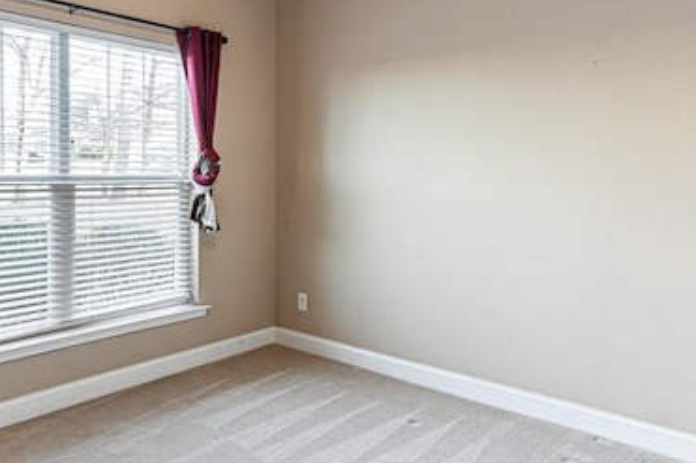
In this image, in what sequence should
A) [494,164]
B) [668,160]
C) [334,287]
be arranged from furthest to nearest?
[334,287]
[494,164]
[668,160]

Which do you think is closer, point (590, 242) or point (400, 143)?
point (590, 242)

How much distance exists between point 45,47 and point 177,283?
1639 mm

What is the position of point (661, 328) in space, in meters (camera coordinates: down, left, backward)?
(0.44, -1.42, -2.88)

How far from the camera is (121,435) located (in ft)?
9.10

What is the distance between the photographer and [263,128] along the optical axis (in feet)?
13.6

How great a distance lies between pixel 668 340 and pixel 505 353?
783 millimetres

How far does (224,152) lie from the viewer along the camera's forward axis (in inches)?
152

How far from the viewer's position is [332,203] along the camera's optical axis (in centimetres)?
401

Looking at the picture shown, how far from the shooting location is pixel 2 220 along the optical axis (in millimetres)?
2756

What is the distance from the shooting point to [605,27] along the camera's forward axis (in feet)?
9.55

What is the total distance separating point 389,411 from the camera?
323 centimetres

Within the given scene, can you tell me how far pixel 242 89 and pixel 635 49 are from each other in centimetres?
235

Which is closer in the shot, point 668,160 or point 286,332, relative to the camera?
point 668,160

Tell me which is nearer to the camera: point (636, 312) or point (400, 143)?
point (636, 312)

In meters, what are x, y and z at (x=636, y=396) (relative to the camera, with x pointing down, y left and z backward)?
(0.77, -1.34, -2.97)

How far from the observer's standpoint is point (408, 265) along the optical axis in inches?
145

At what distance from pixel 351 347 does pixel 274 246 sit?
945 mm

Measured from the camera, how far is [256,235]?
417cm

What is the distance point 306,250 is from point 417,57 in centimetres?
153

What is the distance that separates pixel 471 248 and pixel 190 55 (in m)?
2.05

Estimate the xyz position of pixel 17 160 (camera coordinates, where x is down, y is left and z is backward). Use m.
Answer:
(-0.37, 1.70, -2.79)

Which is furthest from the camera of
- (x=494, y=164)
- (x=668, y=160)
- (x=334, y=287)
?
(x=334, y=287)
